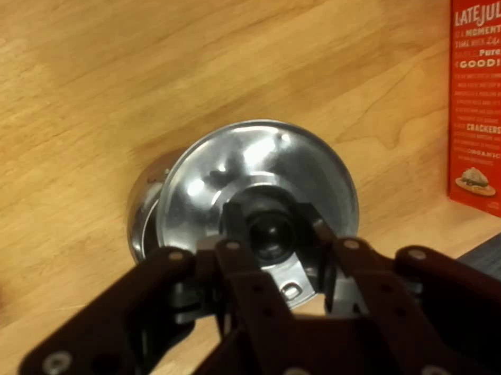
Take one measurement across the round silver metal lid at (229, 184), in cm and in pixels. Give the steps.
True size ≈ 8.6 cm
Edges: (161, 192), (348, 172)
Size in the image = sqrt((348 - 161)^2 + (192 - 172)^2) = 188 px
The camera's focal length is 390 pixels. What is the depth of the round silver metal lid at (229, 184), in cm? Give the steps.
Distance from the camera = focal length * true size / size in the image = 390 * 8.6 / 188 = 17.8 cm
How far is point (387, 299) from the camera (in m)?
0.093
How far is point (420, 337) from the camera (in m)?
0.078
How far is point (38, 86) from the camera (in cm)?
28.2
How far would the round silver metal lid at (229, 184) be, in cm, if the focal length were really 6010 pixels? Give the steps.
Distance from the camera = focal length * true size / size in the image = 6010 * 8.6 / 188 = 274.9 cm
